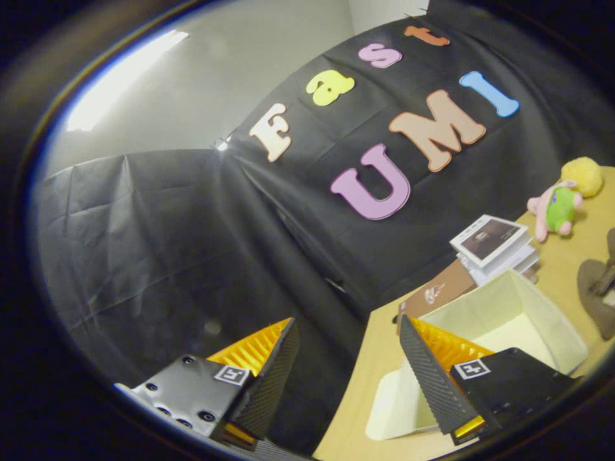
What is the true 3D distance from the point at [270, 244] to the point at [434, 313]? Spell it out.
Answer:
nine hundred thirty-seven millimetres
What is the true 3D distance from the point at [394, 100] to the point at [485, 219]? Spell it out.
Answer:
seven hundred thirty-four millimetres
What is the true 3D distance from the point at [386, 294] to the point at [301, 294]? Spell it out.
Answer:
four hundred fifty-four millimetres
Does the point at [485, 219] lie farther from the camera than the point at [394, 100]? True or false?
Answer:
false
please estimate depth for the point at [313, 166]
Spell it out.
Answer:
one thousand fifty-nine millimetres
Is the point at [386, 294] nearer to the camera than the point at [434, 313], or the other way round?
Answer:
the point at [434, 313]
